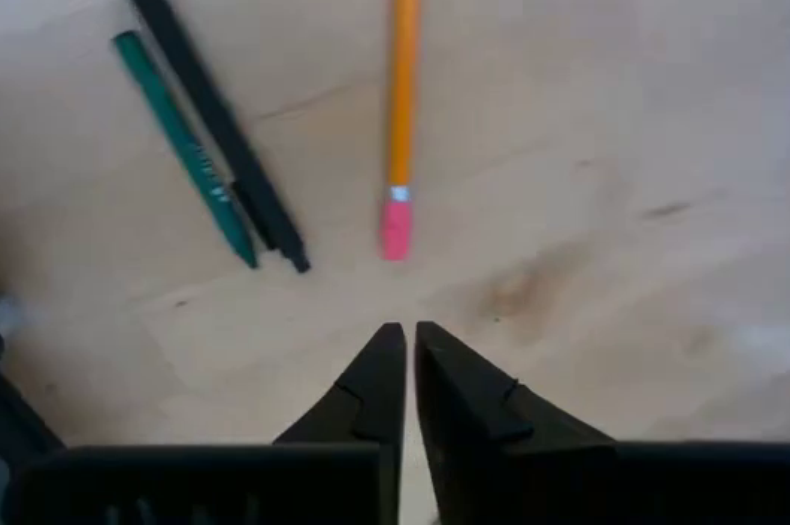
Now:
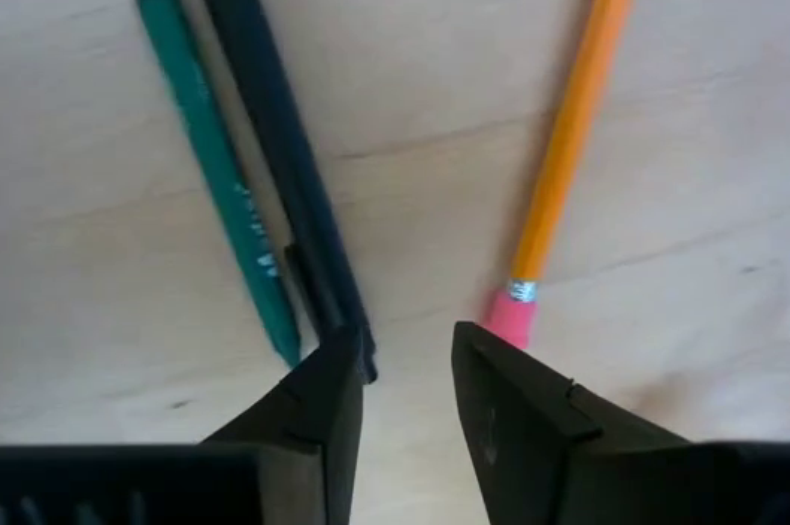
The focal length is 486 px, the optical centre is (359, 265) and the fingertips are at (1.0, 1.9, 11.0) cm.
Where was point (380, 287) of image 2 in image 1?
[302, 204]
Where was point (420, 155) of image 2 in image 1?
[313, 109]
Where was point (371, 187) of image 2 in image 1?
[284, 135]
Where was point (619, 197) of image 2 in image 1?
[457, 118]
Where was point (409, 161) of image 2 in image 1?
[306, 114]
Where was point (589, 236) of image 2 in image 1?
[442, 149]
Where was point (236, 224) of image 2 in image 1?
[195, 170]
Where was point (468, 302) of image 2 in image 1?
[369, 209]
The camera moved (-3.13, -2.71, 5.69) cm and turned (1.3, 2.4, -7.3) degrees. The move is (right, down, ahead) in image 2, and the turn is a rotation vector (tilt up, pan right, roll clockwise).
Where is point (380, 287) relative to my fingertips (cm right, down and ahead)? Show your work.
In image 1: (302, 204)
Lens distortion: small
With the camera's turn undone = (302, 204) rotated by (-1.3, -2.4, 7.3) degrees = (289, 207)
Parallax in x = 289 - 380 = -91 px
Pixels from centre = 289 - 359 = -70 px
Depth = (focal length × move right - pixels from centre × move ahead) / parallax = (486 × (-3.13) - (-70) × 5.69) / (-91) = (-1521.18 - (-398.3)) / (-91) = -1122.88 / (-91) = 12.3 cm
Right of the camera = (x - centre x) × depth / focal length = (380 - 359) × 12.3 / 486 = 0.5 cm
Down from the camera = (y - centre y) × depth / focal length = (287 - 265) × 12.3 / 486 = 0.6 cm
From the fingertips = (right, down, depth) - fingertips = (0.5, 0.6, 12.3) - (1.0, 1.9, 11.0) = (-0.5, -1.3, 1.3) cm
Between the fingers? no
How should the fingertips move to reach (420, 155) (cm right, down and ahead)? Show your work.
In image 1: (313, 109)
Lens distortion: small
With the camera's turn undone = (313, 109) rotated by (-1.3, -2.4, 7.3) degrees = (312, 115)
Parallax in x = 312 - 420 = -108 px
Pixels from centre = 312 - 359 = -47 px
Depth = (focal length × move right - pixels from centre × move ahead) / parallax = (486 × (-3.13) - (-47) × 5.69) / (-108) = (-1521.18 - (-267.43)) / (-108) = -1253.75 / (-108) = 11.6 cm
Right of the camera = (x - centre x) × depth / focal length = (420 - 359) × 11.6 / 486 = 1.5 cm
Down from the camera = (y - centre y) × depth / focal length = (155 - 265) × 11.6 / 486 = -2.6 cm
From the fingertips = (right, down, depth) - fingertips = (1.5, -2.6, 11.6) - (1.0, 1.9, 11.0) = (0.5, -4.5, 0.6) cm
Between the fingers? no
